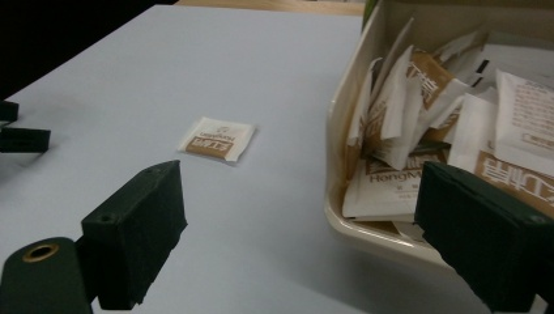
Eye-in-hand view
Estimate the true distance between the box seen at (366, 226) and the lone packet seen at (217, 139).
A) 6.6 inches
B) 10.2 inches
A) 6.6 inches
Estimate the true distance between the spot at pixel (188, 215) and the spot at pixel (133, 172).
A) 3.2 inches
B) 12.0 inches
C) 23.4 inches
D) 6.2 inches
A) 3.2 inches
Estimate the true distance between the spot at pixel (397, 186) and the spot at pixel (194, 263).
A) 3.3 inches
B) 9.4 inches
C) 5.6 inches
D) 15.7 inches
C) 5.6 inches
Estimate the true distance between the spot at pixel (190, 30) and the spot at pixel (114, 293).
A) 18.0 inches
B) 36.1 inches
A) 18.0 inches
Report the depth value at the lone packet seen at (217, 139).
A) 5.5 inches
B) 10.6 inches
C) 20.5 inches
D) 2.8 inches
B) 10.6 inches
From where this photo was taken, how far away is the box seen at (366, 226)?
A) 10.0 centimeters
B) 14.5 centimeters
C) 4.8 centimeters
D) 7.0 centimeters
B) 14.5 centimeters
